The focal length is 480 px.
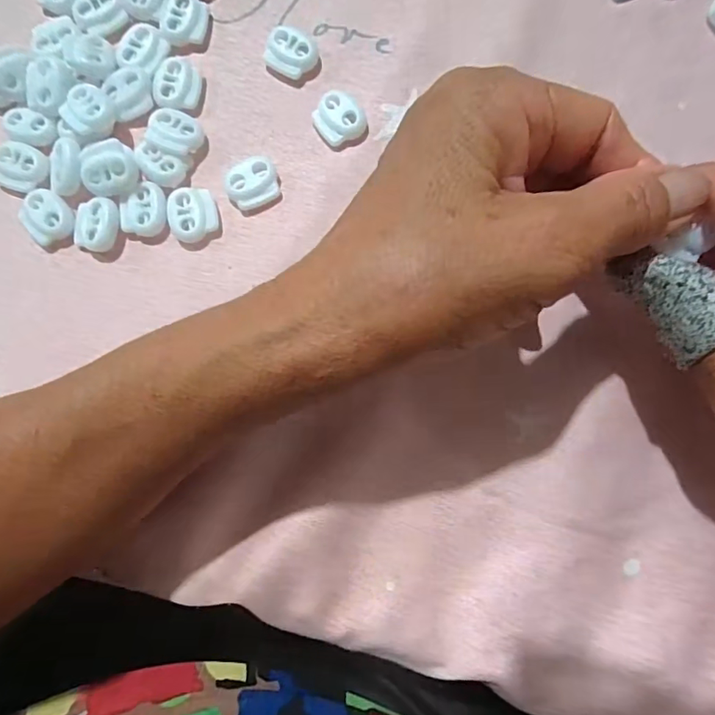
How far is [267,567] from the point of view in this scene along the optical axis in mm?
176

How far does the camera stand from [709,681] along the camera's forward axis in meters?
0.172

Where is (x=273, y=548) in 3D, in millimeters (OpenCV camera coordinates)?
(-31, 70, 176)

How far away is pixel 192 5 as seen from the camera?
0.202 m

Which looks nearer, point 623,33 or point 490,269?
point 490,269

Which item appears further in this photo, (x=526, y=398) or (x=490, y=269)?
(x=526, y=398)

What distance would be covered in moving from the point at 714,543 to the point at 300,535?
0.153 metres

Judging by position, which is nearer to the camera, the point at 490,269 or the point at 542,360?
the point at 490,269

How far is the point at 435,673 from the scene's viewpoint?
17.7 centimetres

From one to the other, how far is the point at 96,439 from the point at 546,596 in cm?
16.0

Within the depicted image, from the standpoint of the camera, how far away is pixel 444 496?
185mm

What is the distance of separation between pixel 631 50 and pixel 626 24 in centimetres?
1.2

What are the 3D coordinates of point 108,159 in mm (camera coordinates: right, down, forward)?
(-96, -76, 186)

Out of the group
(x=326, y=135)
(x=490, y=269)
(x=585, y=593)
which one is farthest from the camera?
(x=326, y=135)

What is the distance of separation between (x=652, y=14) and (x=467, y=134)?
0.156 meters

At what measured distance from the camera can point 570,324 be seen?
19.0 centimetres

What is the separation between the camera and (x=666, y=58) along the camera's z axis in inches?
7.94

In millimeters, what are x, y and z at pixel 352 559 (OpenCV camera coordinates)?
(-2, 75, 180)

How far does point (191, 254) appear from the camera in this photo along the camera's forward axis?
196mm

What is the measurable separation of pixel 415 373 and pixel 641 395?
87 millimetres

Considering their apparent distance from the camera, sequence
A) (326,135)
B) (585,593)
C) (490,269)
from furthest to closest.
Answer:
(326,135) > (585,593) > (490,269)

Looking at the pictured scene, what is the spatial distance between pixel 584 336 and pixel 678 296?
0.048m

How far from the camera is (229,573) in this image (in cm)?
17.8
